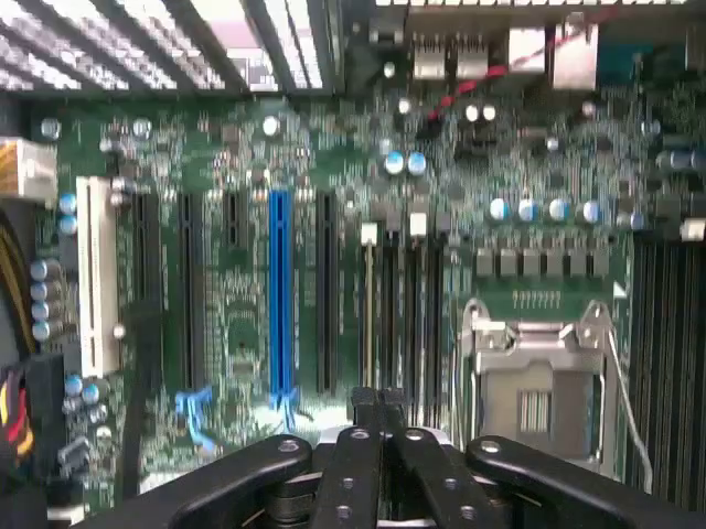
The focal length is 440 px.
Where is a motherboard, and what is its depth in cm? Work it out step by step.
Pixel: (268, 256)
Edges: (46, 309), (631, 274)
Apparent size = √((631 − 46)² + (309 − 274)²) = 586 px
True size ≈ 26.7 cm
Distance from the camera = focal length × true size ÷ apparent size = 440 × 26.7 ÷ 586 = 20.0 cm
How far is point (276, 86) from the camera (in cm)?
18.3
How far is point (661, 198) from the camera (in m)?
0.193
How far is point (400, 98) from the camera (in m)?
0.194
